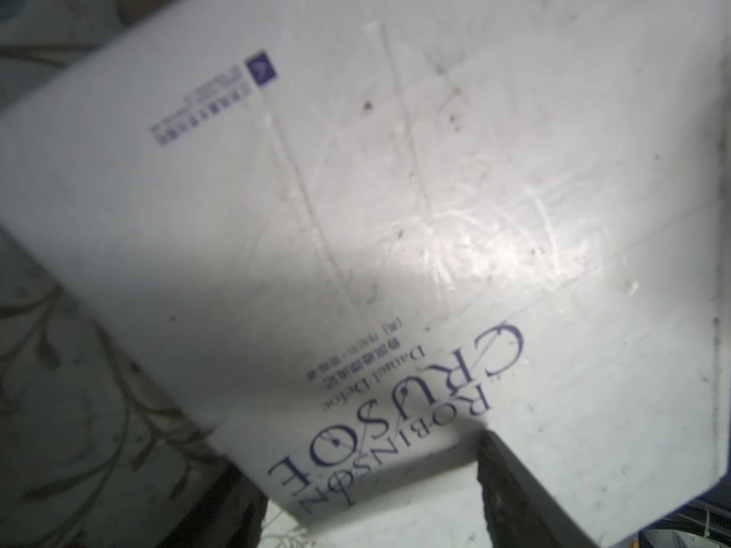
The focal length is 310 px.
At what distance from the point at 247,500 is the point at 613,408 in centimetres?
10.9

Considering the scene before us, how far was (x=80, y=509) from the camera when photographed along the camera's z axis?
7.1 centimetres

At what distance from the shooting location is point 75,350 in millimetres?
70

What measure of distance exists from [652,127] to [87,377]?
13.4cm

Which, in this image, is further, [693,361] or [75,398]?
[693,361]

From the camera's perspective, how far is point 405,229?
0.061m

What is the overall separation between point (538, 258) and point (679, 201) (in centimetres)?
3.6

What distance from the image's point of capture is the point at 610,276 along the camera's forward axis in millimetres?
74

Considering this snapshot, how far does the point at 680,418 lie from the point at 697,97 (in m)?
0.098

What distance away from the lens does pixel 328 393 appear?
2.87 inches

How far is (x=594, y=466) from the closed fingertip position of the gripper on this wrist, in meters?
0.078

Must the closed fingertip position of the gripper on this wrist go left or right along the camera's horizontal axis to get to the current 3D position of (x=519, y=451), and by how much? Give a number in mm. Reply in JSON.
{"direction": "right", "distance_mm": 46}

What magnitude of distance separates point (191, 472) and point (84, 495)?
0.022 m

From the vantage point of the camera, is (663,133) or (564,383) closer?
(663,133)

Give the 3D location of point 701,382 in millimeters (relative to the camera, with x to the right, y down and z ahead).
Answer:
(110, 33, 98)

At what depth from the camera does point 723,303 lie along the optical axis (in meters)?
0.086

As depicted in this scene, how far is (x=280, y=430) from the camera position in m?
0.075

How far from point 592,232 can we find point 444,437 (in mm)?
61

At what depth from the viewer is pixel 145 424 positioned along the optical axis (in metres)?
0.078

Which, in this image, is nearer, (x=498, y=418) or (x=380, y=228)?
(x=380, y=228)

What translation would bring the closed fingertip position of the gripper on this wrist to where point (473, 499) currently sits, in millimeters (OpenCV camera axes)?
(34, 17, 4)

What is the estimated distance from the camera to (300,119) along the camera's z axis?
0.053 meters

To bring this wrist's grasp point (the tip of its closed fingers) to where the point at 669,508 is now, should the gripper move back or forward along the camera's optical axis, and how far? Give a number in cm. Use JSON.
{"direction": "forward", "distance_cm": 3.3}

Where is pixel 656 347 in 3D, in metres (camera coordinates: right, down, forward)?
(0.085, 0.020, 0.087)

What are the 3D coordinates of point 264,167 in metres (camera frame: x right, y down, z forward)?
(-0.018, -0.018, 0.055)
